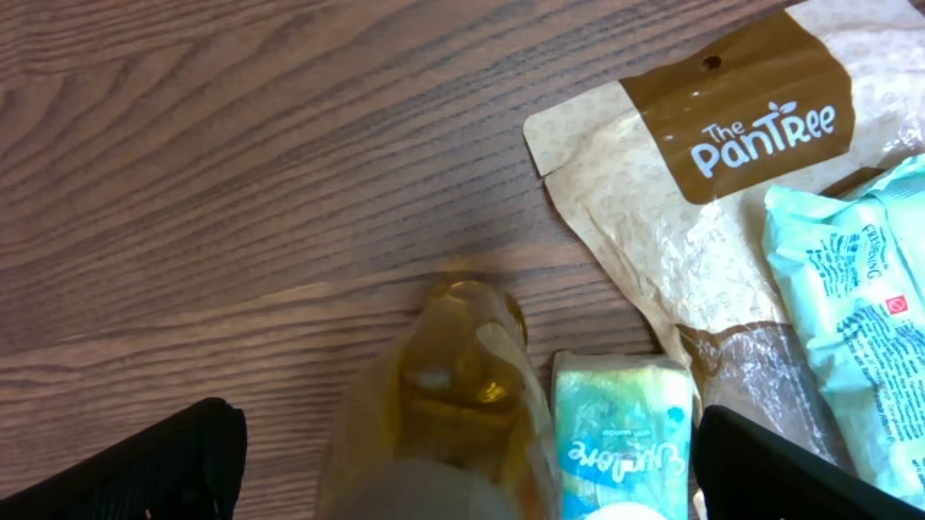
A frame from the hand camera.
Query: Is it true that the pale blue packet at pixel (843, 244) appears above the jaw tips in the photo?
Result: Yep.
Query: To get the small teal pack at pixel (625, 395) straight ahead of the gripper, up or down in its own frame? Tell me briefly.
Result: You'd move down.
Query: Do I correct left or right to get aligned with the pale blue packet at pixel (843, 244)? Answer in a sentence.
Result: To bring the tool in line with the pale blue packet at pixel (843, 244), nudge it right.
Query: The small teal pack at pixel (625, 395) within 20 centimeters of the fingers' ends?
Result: Yep.
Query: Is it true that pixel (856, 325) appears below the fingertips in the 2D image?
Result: Nope.
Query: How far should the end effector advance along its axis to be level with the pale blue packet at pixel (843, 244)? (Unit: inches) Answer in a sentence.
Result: To be level with the pale blue packet at pixel (843, 244), the gripper must still advance 2.4 inches.
